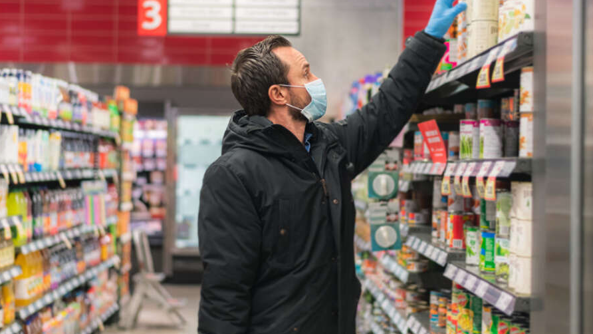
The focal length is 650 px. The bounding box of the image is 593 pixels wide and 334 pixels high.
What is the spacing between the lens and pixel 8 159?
4.42m

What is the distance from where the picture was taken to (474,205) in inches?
116

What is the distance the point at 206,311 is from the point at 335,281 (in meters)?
0.46

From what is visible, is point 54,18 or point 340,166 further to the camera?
point 54,18

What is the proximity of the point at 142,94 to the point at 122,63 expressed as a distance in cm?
66

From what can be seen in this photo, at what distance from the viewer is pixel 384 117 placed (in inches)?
101

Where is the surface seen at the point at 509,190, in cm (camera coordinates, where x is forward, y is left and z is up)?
(237, -77, -9)

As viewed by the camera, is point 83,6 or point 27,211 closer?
point 27,211

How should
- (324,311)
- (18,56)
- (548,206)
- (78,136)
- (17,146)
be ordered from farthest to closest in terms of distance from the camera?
(18,56) > (78,136) > (17,146) > (324,311) > (548,206)

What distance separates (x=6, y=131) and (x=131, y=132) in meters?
3.63

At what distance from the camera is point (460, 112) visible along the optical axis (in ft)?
10.9

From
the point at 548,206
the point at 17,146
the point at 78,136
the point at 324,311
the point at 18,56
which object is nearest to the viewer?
the point at 548,206

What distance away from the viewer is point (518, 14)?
7.15 feet

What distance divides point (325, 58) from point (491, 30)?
639 cm

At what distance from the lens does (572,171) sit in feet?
5.78

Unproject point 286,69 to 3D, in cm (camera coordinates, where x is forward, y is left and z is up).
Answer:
(232, 3, 35)

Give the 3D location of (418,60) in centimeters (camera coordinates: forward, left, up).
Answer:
(248, -47, 41)

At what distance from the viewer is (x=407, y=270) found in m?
3.68

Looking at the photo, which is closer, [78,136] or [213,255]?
[213,255]

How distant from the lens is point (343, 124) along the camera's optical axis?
8.60 ft

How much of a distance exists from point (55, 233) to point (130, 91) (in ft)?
15.3

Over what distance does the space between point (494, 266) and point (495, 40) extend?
0.87 m

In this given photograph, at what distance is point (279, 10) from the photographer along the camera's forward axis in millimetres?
6962
